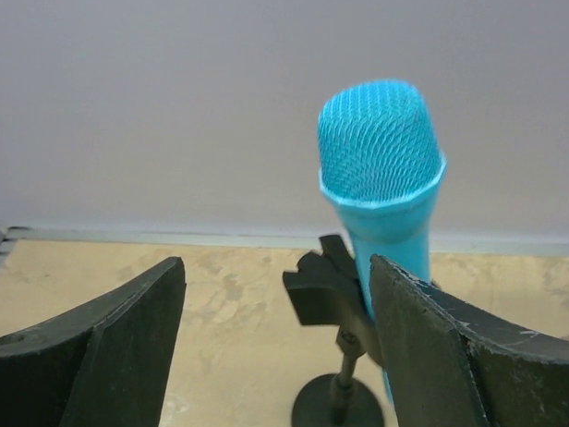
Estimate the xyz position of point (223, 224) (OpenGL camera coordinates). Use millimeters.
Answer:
(-103, -18, -672)

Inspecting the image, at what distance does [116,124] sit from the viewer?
1.733 feet

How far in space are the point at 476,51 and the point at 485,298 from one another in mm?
343

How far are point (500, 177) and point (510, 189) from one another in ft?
0.092

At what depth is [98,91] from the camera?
1.611ft

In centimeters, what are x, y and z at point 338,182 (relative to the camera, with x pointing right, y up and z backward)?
(2.0, 1.1, -15.0)

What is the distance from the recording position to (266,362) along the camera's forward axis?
53.1 cm

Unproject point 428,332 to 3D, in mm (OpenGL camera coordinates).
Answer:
(33, -28, -93)

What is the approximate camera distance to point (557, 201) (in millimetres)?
568

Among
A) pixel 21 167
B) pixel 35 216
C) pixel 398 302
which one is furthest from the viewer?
pixel 35 216

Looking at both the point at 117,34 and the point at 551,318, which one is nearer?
the point at 117,34

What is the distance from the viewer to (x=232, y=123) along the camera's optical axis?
20.16 inches

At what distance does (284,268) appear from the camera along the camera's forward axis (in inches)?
24.58

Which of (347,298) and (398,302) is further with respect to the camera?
(347,298)

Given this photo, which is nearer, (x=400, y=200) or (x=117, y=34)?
(x=400, y=200)

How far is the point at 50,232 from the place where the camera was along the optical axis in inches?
27.69

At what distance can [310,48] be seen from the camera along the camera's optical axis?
1.399ft

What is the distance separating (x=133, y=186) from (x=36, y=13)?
0.264 meters

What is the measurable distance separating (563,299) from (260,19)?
552mm

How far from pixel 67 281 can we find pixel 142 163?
234 mm

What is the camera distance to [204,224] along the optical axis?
0.675 metres

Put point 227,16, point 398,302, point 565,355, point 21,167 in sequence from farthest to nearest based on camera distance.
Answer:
point 21,167, point 227,16, point 398,302, point 565,355

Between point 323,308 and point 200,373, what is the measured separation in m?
0.348
